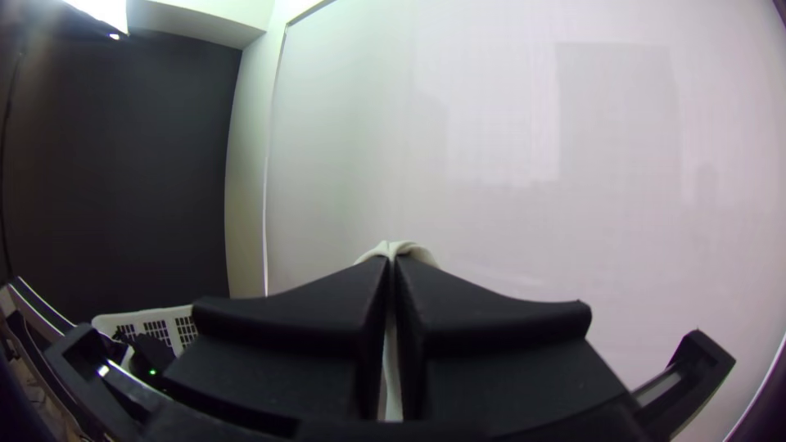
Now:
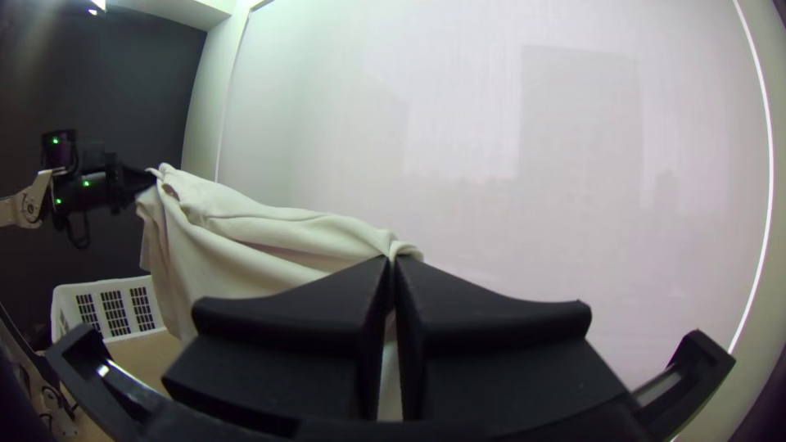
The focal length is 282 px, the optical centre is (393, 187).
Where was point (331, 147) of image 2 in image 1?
[394, 173]
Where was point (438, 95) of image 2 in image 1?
[512, 113]
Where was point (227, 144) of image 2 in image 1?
[274, 167]
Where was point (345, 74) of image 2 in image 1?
[404, 90]
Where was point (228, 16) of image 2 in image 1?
[263, 33]
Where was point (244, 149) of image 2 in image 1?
[294, 173]
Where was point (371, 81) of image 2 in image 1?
[434, 98]
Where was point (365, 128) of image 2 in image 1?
[432, 152]
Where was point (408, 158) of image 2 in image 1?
[484, 184]
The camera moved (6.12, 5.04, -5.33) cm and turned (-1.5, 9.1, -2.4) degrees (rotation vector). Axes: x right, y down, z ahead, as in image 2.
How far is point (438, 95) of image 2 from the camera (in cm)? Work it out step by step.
Same point in image 1: (512, 113)
Lens distortion: too large to triangulate
Estimated depth ≈ 59.4 cm
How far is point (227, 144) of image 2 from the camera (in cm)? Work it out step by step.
Same point in image 1: (274, 167)
Lens distortion: too large to triangulate
Estimated depth ≈ 100.3 cm
